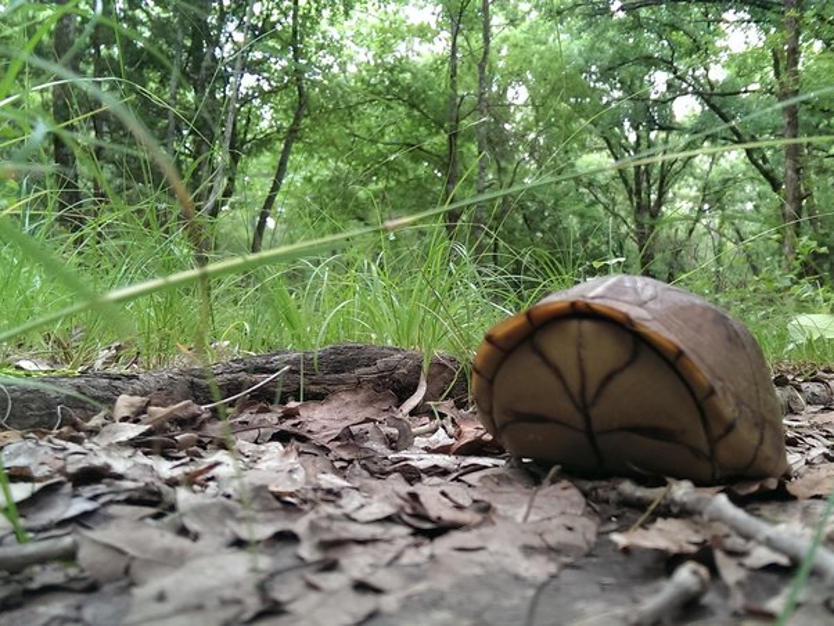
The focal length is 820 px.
The thin stick seen at (245, 391) — depth? Reply in plain English. The camera sees the thin stick seen at (245, 391) at a depth of 419 mm.
Please estimate how far the thin stick seen at (245, 391) lies from the green leaf seen at (816, 328). Reply in plain English. The green leaf seen at (816, 328) lies at a distance from the thin stick seen at (245, 391) of about 473 mm.
